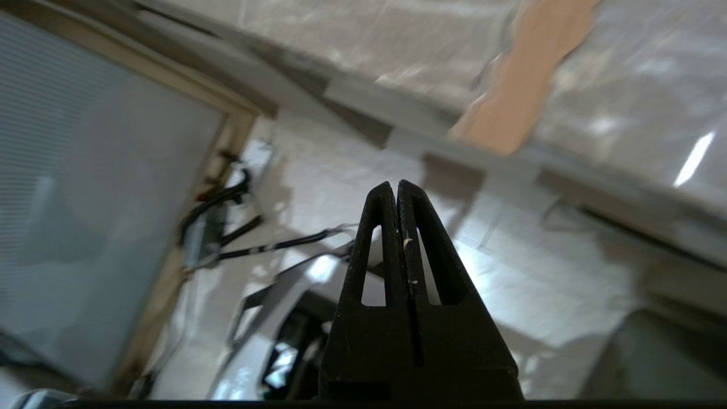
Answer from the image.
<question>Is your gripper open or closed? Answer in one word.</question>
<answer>Closed</answer>
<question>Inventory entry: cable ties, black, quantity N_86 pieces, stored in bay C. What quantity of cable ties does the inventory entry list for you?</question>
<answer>The inventory entry lists N_86 pieces of cable ties.</answer>
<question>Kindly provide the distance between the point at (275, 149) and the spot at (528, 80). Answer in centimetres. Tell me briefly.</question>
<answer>Somewhere around 113 cm.</answer>
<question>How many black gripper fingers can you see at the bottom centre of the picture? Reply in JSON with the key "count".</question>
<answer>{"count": 2}</answer>
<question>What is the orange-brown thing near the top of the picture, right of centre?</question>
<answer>It is a flat, orange-brown strip that looks like a piece of cardboard or wood.</answer>
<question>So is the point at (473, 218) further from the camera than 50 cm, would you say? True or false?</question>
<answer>true</answer>
